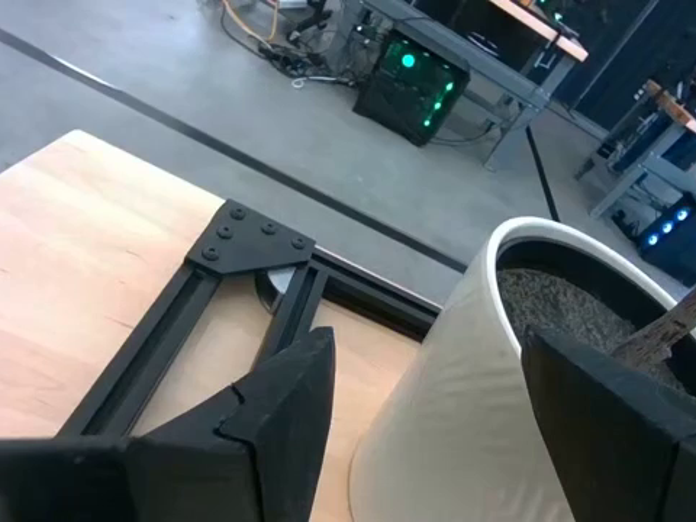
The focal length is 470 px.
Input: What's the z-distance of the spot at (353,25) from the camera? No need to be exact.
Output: 268 centimeters
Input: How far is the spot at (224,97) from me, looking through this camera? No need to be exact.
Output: 220 centimeters
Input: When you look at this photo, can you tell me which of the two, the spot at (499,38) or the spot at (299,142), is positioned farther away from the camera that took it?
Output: the spot at (499,38)
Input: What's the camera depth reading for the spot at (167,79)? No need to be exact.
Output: 211 centimeters
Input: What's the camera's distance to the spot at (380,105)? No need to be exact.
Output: 270 centimeters
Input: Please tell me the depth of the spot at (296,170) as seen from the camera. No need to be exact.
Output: 204 centimeters
